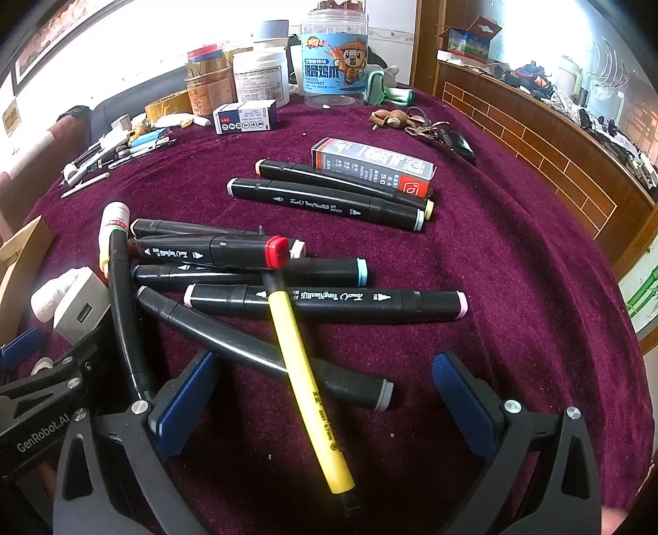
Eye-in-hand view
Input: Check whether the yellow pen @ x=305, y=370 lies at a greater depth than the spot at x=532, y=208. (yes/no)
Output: no
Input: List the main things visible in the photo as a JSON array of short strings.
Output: ["black markers", "yellow pen", "small boxes", "clear plastic jar", "white tub", "rolls of tape", "white block", "purple cloth", "gripper jaws", "wooden counter"]
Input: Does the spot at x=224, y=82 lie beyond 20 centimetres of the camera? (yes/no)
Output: yes
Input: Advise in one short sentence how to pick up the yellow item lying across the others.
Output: Grip it gently around the middle of its barrel and lift it straight up so the items underneath don't roll.
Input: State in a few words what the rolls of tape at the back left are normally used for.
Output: sticking or sealing things
